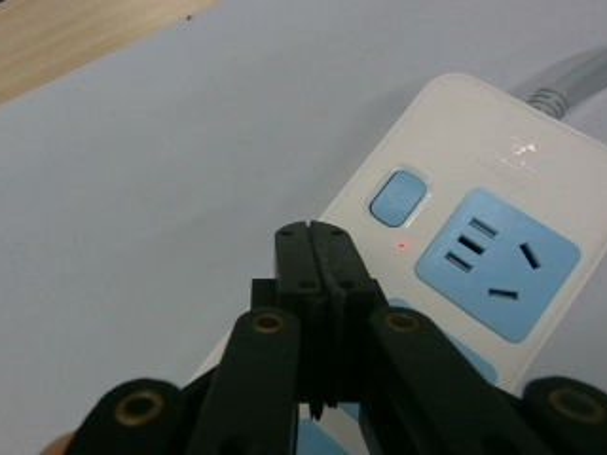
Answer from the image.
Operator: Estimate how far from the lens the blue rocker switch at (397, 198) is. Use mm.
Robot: 129 millimeters
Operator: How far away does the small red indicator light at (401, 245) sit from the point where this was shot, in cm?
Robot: 12.4 centimeters
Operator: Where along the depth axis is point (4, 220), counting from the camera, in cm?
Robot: 17.2 centimeters
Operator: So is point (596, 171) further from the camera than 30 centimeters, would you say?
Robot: No
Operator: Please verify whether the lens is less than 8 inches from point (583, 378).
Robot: Yes
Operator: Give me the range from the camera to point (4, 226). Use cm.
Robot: 17.1 centimeters
